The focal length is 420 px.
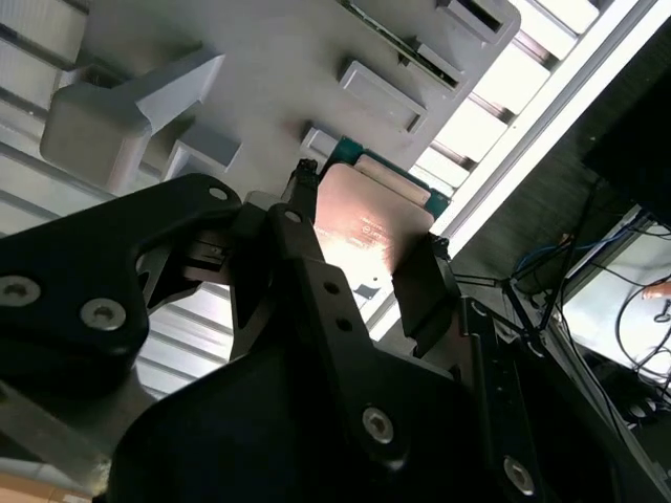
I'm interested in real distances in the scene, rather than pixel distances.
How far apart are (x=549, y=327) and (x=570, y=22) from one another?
982 millimetres

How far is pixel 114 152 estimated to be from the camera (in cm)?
14.2

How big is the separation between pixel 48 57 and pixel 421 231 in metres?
0.267

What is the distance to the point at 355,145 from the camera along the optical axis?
134mm

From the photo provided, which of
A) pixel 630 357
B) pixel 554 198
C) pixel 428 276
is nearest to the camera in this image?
pixel 428 276

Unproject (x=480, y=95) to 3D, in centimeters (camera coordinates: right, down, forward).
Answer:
(9.7, -10.1, 27.2)

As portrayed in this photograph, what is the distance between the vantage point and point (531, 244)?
4.373 feet

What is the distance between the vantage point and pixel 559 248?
1.209 meters

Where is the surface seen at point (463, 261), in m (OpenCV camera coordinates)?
(0.429, 0.039, 1.372)

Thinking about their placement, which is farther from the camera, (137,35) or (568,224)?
(568,224)

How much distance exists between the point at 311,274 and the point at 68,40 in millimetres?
269

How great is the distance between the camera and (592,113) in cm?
109.7

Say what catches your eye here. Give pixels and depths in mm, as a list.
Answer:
- cpu [363, 210]: 143 mm

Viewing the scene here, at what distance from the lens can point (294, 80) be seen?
0.856 ft

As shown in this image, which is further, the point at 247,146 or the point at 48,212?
the point at 48,212

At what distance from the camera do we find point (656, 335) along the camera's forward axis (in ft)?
4.441

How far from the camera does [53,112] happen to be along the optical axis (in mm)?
135

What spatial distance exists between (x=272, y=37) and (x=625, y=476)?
25.8 centimetres
